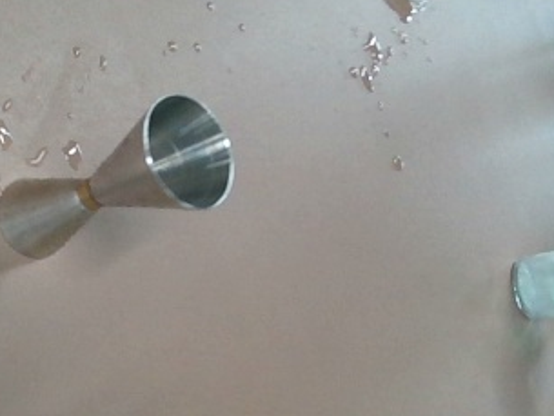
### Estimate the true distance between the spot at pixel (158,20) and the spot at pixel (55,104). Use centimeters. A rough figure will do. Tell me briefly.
Roughly 11 centimetres in a straight line.

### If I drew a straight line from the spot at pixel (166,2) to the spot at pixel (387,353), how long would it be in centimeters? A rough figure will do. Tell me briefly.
About 32 centimetres.

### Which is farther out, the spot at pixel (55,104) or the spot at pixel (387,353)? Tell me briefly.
My answer is the spot at pixel (387,353).

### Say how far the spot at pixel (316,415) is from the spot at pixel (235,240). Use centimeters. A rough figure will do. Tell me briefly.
Just about 14 centimetres.

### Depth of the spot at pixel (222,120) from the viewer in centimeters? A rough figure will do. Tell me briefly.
Approximately 48 centimetres.

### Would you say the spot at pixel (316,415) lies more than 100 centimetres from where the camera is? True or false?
false

